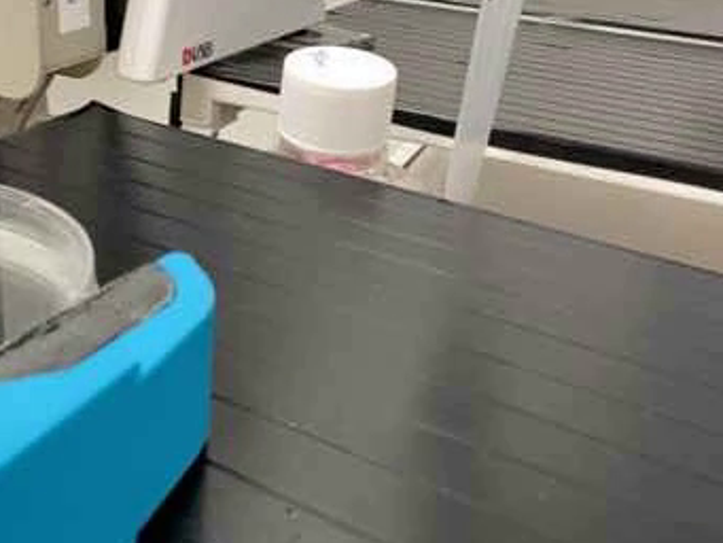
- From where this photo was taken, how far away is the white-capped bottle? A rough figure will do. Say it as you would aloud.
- thirty-two centimetres
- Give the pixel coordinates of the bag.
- no bag in this image
